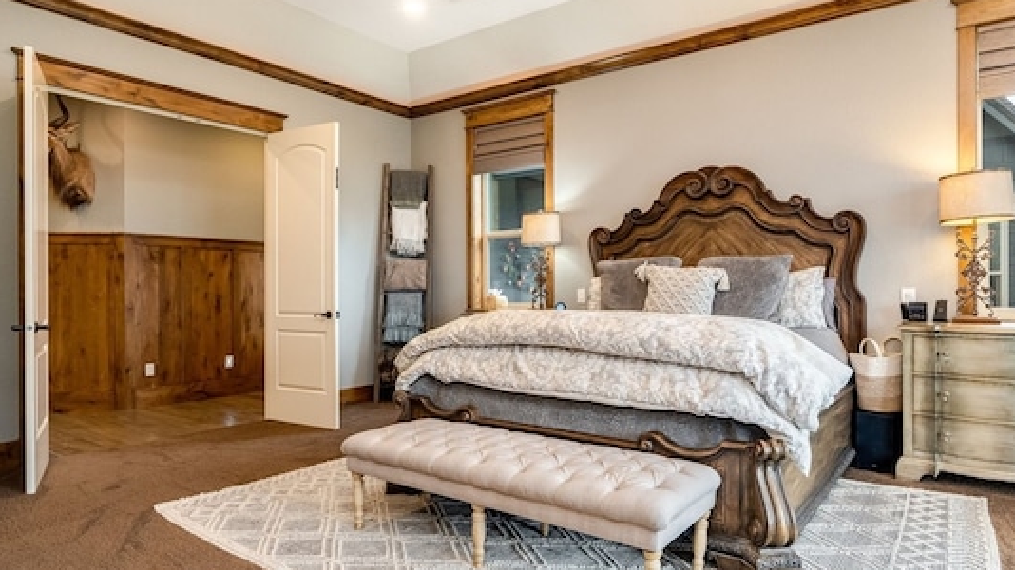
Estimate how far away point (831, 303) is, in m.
3.817
